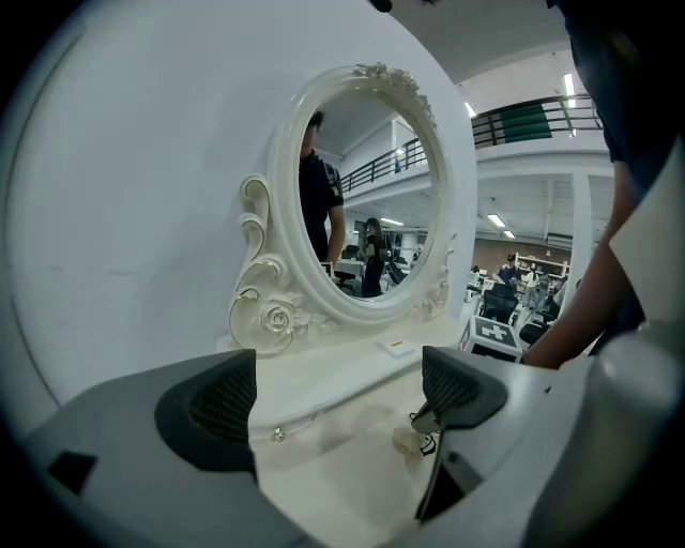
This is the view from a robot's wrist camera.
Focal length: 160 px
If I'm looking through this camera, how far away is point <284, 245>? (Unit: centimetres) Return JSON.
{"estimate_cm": 25.4}

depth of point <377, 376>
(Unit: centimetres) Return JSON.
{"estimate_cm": 27.5}

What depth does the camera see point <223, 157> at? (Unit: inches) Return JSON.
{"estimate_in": 7.8}

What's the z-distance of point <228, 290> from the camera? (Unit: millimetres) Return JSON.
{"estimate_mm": 241}

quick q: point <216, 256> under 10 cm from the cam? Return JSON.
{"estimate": false}

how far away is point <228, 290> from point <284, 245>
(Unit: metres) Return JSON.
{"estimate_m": 0.123}

